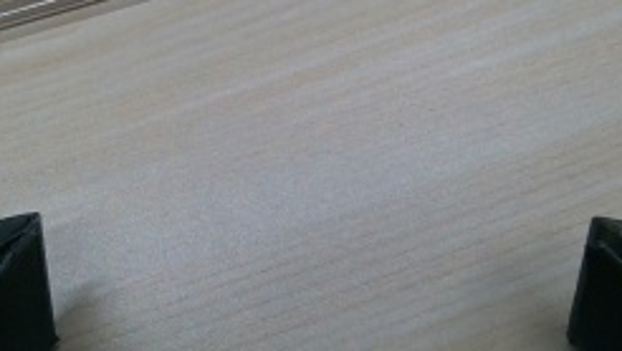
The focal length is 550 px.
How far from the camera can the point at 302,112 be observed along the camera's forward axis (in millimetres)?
120

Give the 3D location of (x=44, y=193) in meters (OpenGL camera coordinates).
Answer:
(-0.054, -0.004, -0.106)

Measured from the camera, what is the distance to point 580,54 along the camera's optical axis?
0.134 meters

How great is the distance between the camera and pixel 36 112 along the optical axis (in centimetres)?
11.5

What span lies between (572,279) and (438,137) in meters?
0.038

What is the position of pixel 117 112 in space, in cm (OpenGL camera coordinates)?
(-4.2, 1.4, -11.7)

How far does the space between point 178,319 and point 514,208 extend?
2.71 inches

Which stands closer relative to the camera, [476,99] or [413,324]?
[413,324]

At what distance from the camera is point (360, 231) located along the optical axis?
4.24 inches

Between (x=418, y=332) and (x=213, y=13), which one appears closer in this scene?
(x=418, y=332)

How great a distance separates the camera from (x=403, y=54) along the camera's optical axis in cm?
13.0

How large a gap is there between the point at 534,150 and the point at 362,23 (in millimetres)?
48

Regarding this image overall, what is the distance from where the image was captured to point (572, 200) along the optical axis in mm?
114

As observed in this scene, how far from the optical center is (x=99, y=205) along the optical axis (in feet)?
0.347

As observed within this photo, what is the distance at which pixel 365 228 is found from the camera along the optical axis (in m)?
0.108

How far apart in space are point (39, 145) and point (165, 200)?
0.101ft

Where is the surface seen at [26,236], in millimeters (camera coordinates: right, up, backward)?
(-42, -9, -77)

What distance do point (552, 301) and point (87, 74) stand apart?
107 millimetres

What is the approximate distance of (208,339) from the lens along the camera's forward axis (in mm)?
95

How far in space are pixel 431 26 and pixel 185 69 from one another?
59mm
